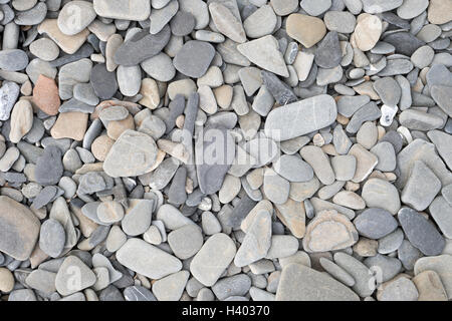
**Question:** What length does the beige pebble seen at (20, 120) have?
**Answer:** approximately 3.9 centimetres

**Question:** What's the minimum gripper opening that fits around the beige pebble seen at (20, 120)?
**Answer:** approximately 2.0 centimetres

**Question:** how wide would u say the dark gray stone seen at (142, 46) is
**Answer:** approximately 2.4 centimetres

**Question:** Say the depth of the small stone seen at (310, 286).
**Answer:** approximately 62.0 centimetres

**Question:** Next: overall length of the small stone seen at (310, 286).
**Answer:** approximately 6.8 centimetres

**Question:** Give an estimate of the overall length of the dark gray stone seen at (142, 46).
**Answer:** approximately 5.6 centimetres

